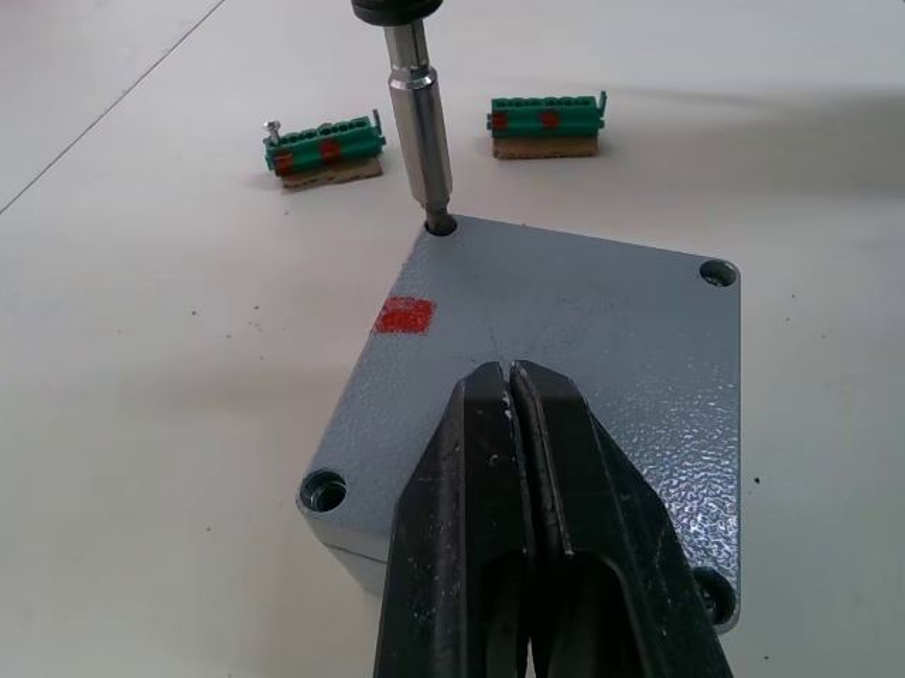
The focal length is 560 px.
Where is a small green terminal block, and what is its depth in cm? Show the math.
Pixel: (349, 140)
Edges: (266, 152), (381, 134)
Apparent size = √((381 − 266)² + (152 − 134)²) = 116 px
True size ≈ 4.5 cm
Distance from the camera = focal length × true size / apparent size = 560 × 4.5 / 116 = 21.7 cm
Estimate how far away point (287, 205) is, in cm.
21.1
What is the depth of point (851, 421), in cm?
15.0
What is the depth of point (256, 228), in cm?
20.4
